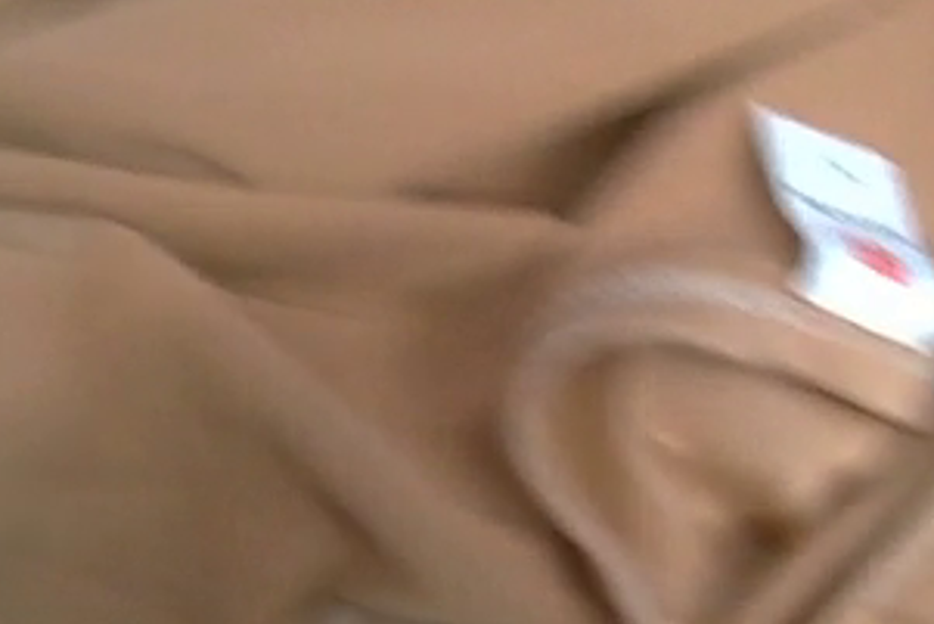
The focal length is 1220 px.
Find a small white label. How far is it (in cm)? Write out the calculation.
Pixel: (870, 268)
Edge pixels: (796, 121), (901, 343)
Size in the image = √((901 − 796)² + (343 − 121)²) = 246 px
Physical size ≈ 3.6 cm
Depth = focal length × physical size ÷ size in the image = 1220 × 3.6 ÷ 246 = 17.9 cm
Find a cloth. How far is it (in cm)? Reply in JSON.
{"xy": [277, 79], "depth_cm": 16.6}
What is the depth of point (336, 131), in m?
0.17
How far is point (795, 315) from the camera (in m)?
0.17
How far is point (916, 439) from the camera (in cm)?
17.4
